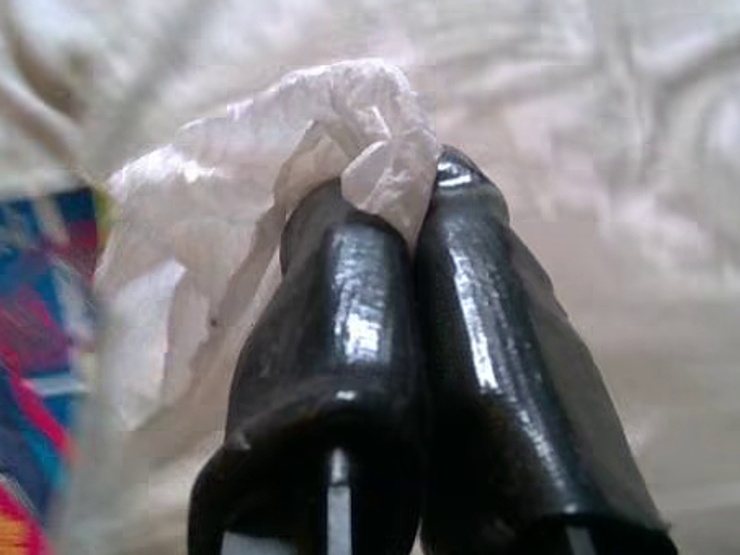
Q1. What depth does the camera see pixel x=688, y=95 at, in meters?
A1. Its depth is about 0.284 m.

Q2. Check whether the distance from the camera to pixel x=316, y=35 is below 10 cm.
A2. No

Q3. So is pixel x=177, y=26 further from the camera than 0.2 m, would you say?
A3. Yes

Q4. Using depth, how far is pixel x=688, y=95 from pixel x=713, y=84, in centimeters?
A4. Best guess: 1.4 cm.

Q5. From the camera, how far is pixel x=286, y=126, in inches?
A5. Estimated at 3.7 in.

